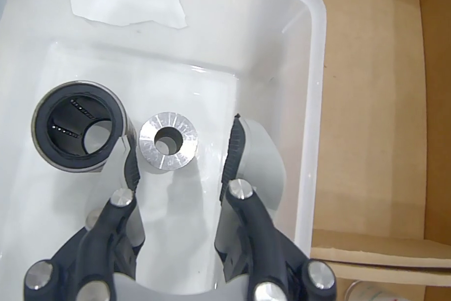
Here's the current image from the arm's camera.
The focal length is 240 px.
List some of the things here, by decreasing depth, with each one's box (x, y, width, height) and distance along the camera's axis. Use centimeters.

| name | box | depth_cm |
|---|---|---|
| silver metal cylinder | [139, 112, 59, 59] | 16.5 |
| black ring bearing | [32, 81, 97, 91] | 14.1 |

